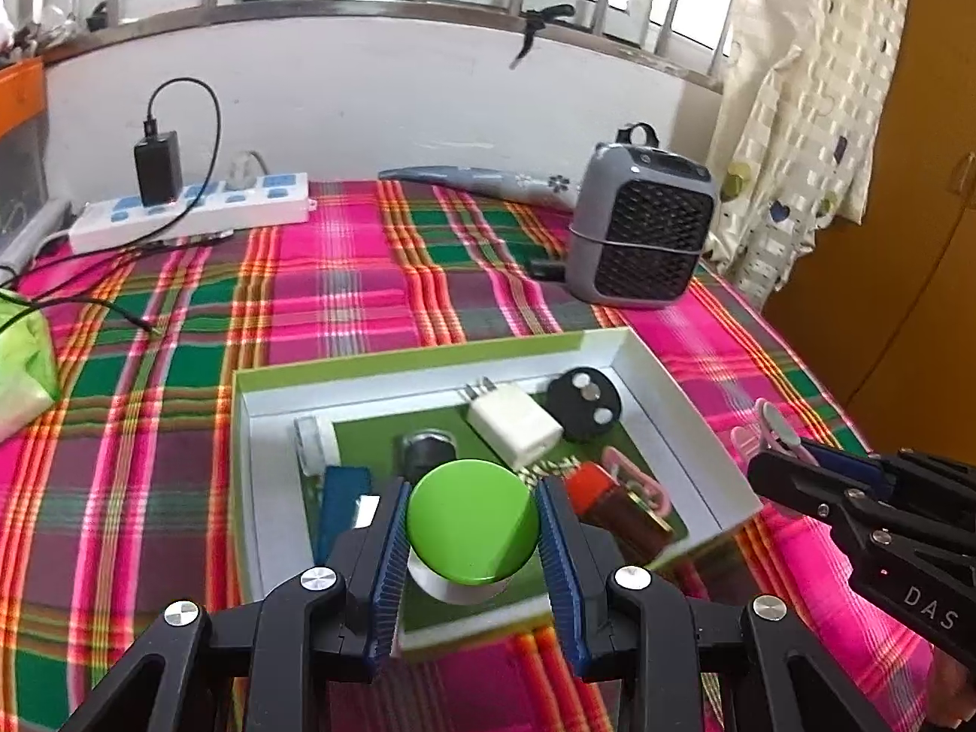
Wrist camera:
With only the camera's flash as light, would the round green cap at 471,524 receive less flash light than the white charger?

no

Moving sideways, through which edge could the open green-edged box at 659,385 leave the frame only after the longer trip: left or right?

left

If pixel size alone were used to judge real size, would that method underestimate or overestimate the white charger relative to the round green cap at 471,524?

underestimate

